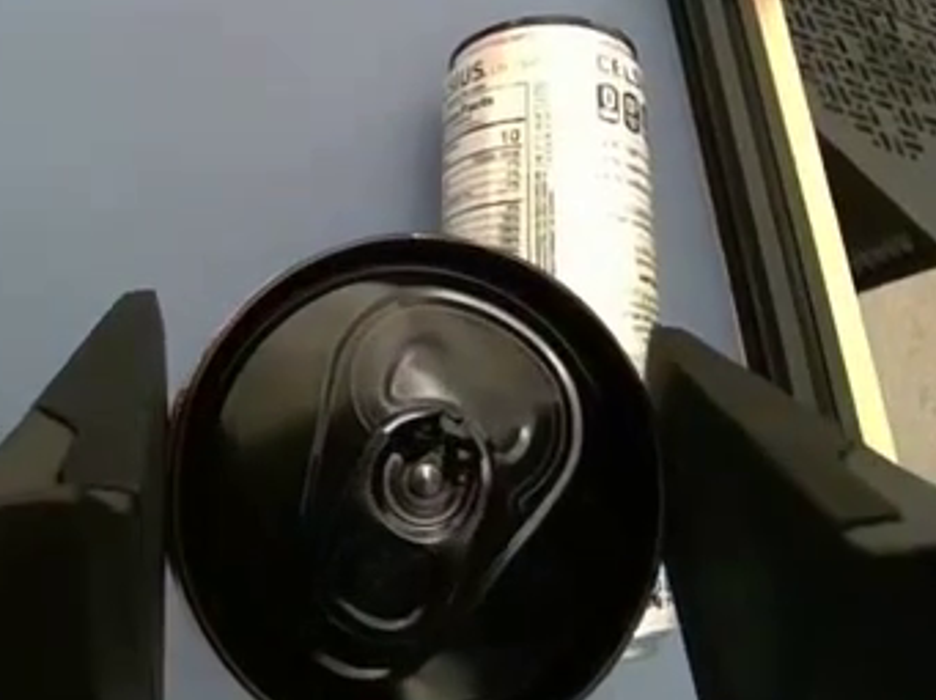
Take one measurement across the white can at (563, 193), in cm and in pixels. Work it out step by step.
True size ≈ 5.4 cm
Endpoints: (444, 200), (649, 188)
Size in the image = √((649 - 444)² + (200 - 188)²) = 205 px
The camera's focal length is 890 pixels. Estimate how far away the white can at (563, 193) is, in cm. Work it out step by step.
Depth = focal length · true size / size in the image = 890 · 5.4 / 205 = 23.4 cm
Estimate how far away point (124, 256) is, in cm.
23.9
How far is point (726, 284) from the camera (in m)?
0.265
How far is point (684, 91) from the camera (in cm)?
28.2
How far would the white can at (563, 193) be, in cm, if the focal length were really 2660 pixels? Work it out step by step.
Depth = focal length · true size / size in the image = 2660 · 5.4 / 205 = 70.1 cm
